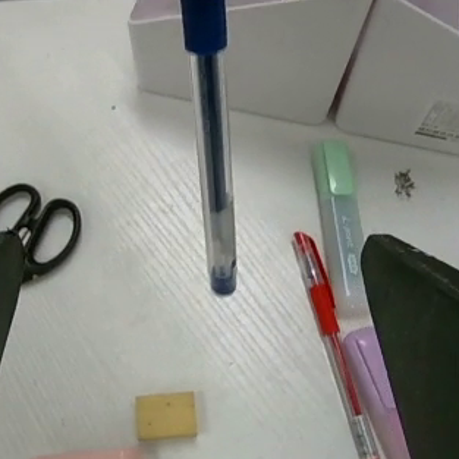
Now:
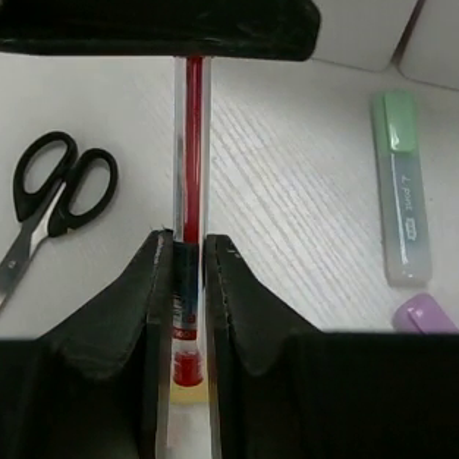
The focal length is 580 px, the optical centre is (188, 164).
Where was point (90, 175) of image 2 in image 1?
[53, 224]
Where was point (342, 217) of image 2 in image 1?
[291, 257]
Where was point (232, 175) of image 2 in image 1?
[188, 220]
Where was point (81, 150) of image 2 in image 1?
[45, 200]
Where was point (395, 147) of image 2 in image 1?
[334, 190]
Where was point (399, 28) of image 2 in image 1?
[333, 86]
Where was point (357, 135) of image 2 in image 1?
[300, 182]
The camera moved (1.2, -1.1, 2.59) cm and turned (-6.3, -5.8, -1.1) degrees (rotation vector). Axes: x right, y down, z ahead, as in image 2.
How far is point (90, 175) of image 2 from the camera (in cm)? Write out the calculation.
In image 1: (53, 224)
Lens distortion: small
Corrected for the turn = (53, 224) rotated by (6.3, 5.8, 1.1) degrees = (114, 157)
Shift in x = 114 - 90 = 24 px
Pixels from centre = 114 - 188 = -74 px
Depth = (focal length * move right - pixels from centre * move ahead) / shift = (580 * 1.2 - (-74) * 2.59) / 24 = (696 - (-191.66)) / 24 = 887.66 / 24 = 37.0 cm
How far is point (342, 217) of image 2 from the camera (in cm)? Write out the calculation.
In image 1: (291, 257)
Lens distortion: small
Corrected for the turn = (291, 257) rotated by (6.3, 5.8, 1.1) degrees = (350, 196)
Shift in y = 196 - 217 = -21 px
Pixels from centre = 196 - 164 = 32 px
Depth = (focal length * move down - pixels from centre * move ahead) / shift = (580 * (-1.1) - 32 * 2.59) / (-21) = (-638 - 82.88) / (-21) = -720.88 / (-21) = 34.3 cm
